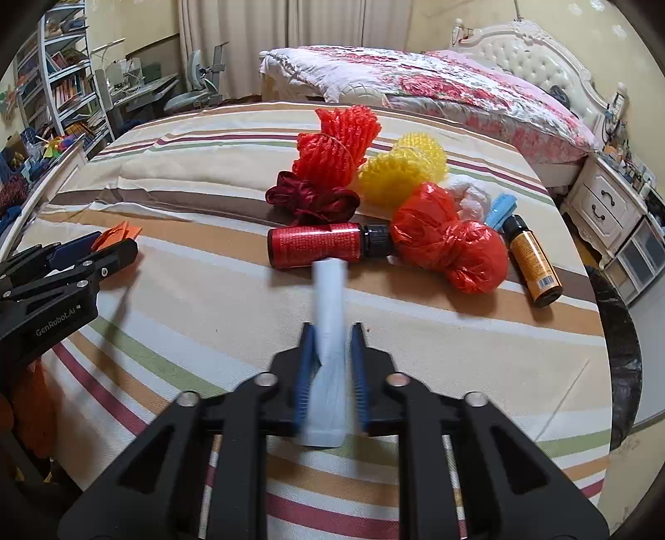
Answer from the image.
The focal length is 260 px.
Q1. What's the z-distance of the surface at 169,119 from the camera?
A1. 36.8 cm

Q2. From this vantage point, how far off is the white tube at 328,315?
A2. 12.0 cm

Q3. Tell me the distance from the viewpoint to the striped bed at 199,299.
A3. 13.9 cm

Q4. Guess how far the surface at 149,395 is from the lens.
A4. 10.0 cm

